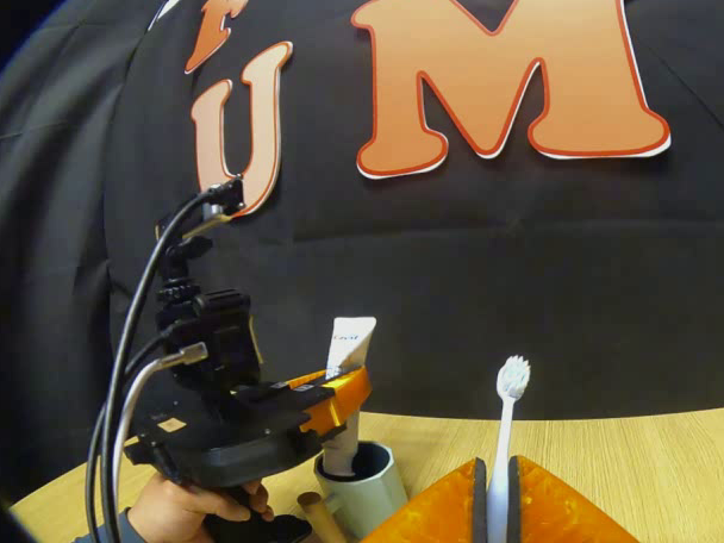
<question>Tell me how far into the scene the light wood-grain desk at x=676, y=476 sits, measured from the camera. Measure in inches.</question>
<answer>9.5 inches.</answer>
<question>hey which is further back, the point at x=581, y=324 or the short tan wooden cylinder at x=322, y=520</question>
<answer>The point at x=581, y=324.</answer>
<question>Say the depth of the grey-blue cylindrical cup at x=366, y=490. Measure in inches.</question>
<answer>10.8 inches.</answer>
